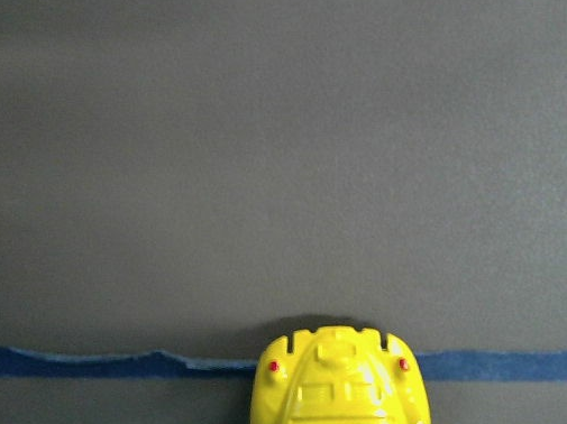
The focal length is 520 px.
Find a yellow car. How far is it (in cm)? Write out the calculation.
Position in the image: (340, 422)
Edges: (250, 416), (429, 416)
Span in the image = 429 - 250 = 179 px
True span ≈ 4.5 cm
Depth = focal length · true span / span in the image = 520 · 4.5 / 179 = 13.1 cm
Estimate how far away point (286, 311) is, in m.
0.15
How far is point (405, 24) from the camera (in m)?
0.13
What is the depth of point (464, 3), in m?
0.13
